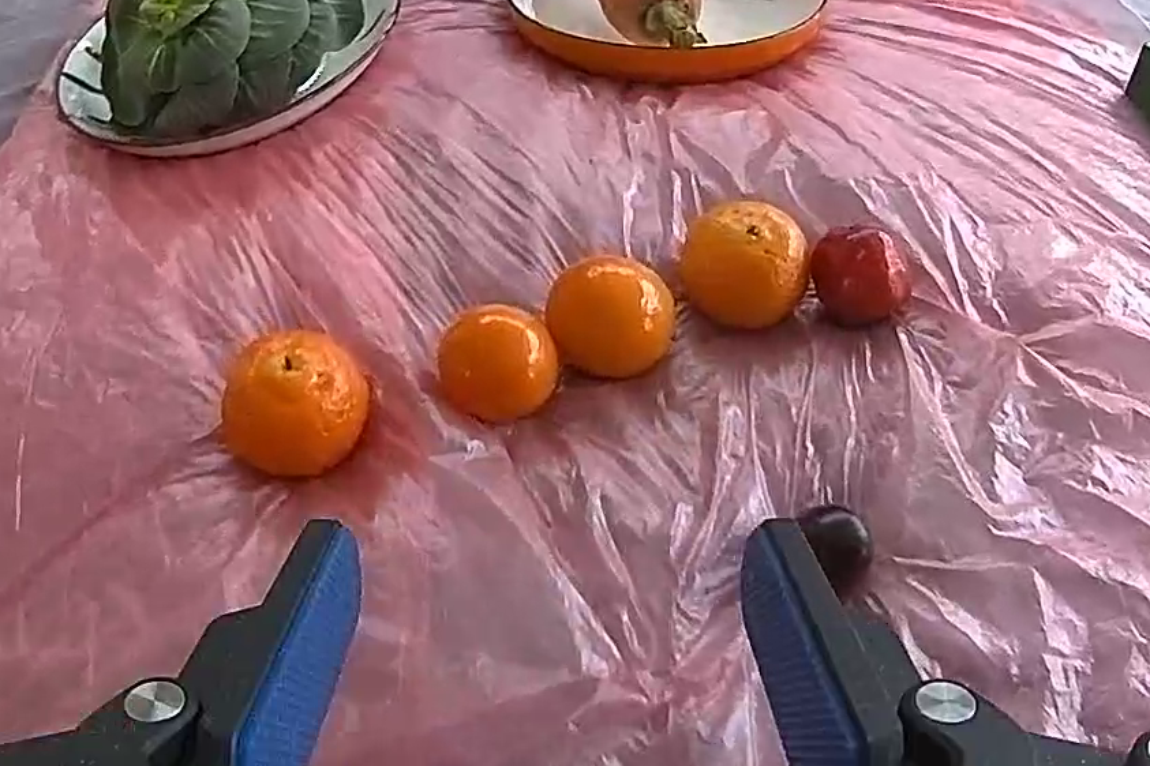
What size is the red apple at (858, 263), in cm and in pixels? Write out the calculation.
Actual span ≈ 3.3 cm
Edge pixels: (849, 226), (873, 322)
Span in pixels = √((873 - 849)² + (322 - 226)²) = 99 px
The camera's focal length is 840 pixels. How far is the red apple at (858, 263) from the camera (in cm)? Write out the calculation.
Depth = focal length · actual span / span in pixels = 840 · 3.3 / 99 = 28.0 cm
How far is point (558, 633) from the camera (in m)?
0.20
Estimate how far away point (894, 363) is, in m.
0.26
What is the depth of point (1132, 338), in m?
0.25
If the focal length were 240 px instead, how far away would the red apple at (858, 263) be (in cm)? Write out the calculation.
Depth = focal length · actual span / span in pixels = 240 · 3.3 / 99 = 8.0 cm
